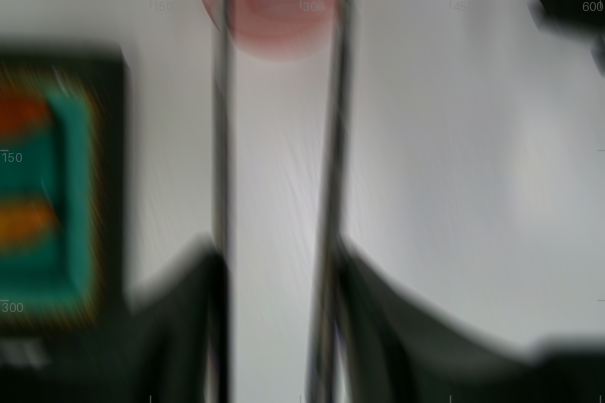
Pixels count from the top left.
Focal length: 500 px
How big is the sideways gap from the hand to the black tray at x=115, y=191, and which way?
About 11.6 centimetres to the left.
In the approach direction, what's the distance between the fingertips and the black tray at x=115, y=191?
I'd say 13.6 centimetres.
